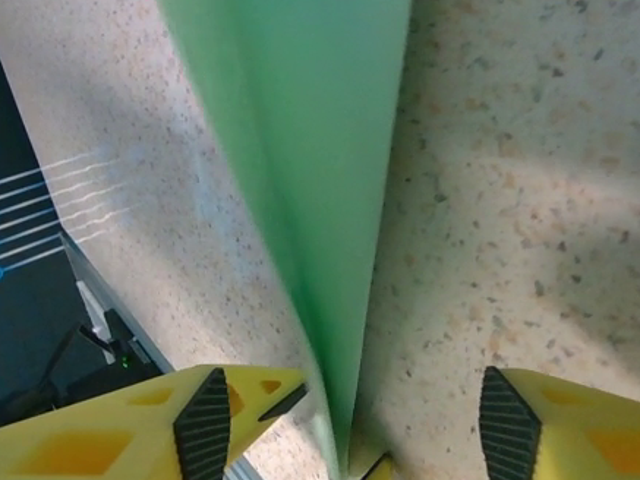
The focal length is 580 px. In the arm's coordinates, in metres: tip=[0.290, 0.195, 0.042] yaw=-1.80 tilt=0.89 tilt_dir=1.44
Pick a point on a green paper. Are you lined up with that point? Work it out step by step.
Green paper: pixel (290, 37)
Spot straight below the gripper: (500, 297)
Offset right in the picture ≈ -0.062 m
Offset up in the picture ≈ 0.039 m
Picture right, in the arm's axes = (cos(yaw), sin(yaw)) = (cos(-1.80), sin(-1.80)) = (-0.227, -0.974)
Picture up, in the arm's axes = (-sin(yaw), cos(yaw)) = (0.974, -0.227)
Move = offset right × picture right + offset up × picture up = -0.062 × (-0.227, -0.974) + 0.039 × (0.974, -0.227) = (0.052, 0.052) m
New position = tip + move = (0.290, 0.195) + (0.052, 0.052) = (0.342, 0.247) m
Distance to move = √(0.052² + 0.052²) = 0.074 m
Lined up (within 0.02 m)? 0.074 ≥ 0.02, so no
